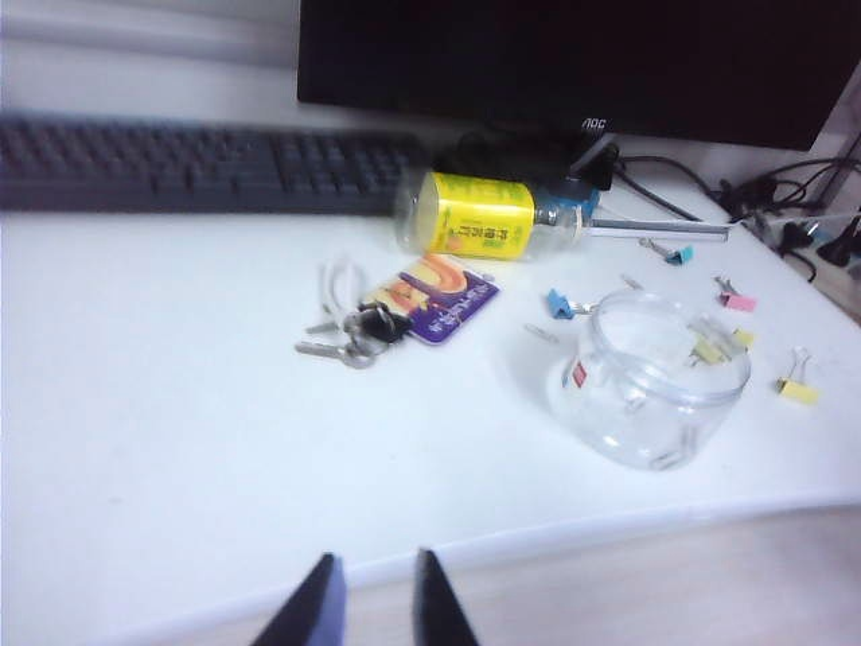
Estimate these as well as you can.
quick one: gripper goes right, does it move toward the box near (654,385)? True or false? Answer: true
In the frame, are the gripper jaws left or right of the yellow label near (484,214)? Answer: left
